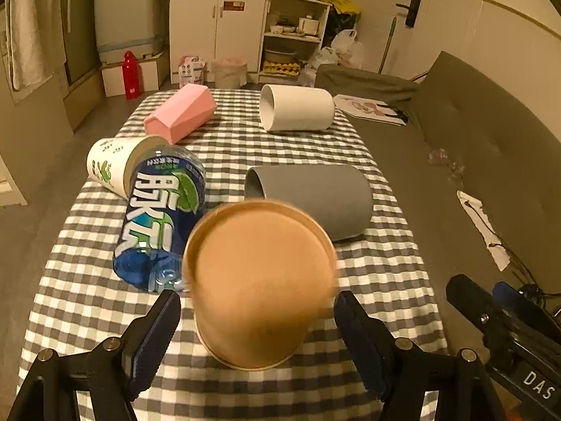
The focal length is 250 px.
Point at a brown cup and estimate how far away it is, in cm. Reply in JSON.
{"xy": [260, 273], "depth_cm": 11.9}
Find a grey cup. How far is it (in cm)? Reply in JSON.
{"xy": [334, 193], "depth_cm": 18.5}
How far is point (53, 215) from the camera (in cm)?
80.6
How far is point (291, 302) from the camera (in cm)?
11.2
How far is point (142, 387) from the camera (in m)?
0.063
